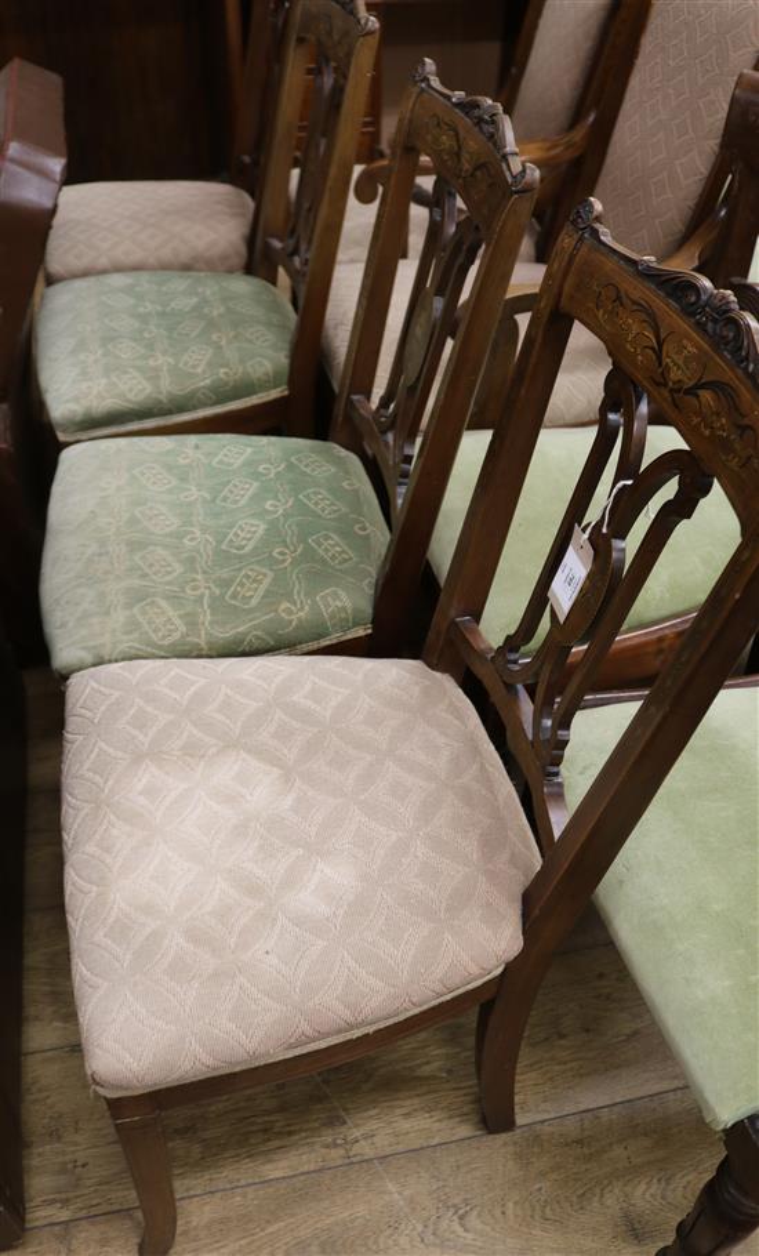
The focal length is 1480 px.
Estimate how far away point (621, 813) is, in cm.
121.5
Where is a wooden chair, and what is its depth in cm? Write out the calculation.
Pixel: (302, 496)
Endpoints: (66, 674), (530, 169)
Span in the image = √((530 - 66)² + (674 - 169)²) = 686 px
True span ≈ 74.0 cm
Depth = focal length · true span / span in the image = 1480 · 74.0 / 686 = 159.7 cm
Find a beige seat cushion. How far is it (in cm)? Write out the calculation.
Pixel: (275, 860)
Endpoints: (72, 926), (511, 786)
Span in the image = √((511 - 72)² + (926 - 786)²) = 461 px
True span ≈ 41.0 cm
Depth = focal length · true span / span in the image = 1480 · 41.0 / 461 = 131.6 cm
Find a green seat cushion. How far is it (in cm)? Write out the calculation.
Pixel: (206, 548)
Endpoints: (43, 562), (385, 532)
Span in the image = √((385 - 43)² + (562 - 532)²) = 343 px
True span ≈ 37.8 cm
Depth = focal length · true span / span in the image = 1480 · 37.8 / 343 = 163.1 cm
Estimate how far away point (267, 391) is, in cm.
192.1
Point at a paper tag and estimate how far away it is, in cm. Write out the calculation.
Pixel: (570, 574)
Endpoints: (559, 621), (584, 533)
Span in the image = √((584 - 559)² + (621 - 533)²) = 91 px
True span ≈ 7.9 cm
Depth = focal length · true span / span in the image = 1480 · 7.9 / 91 = 128.5 cm
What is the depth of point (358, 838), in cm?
132.5
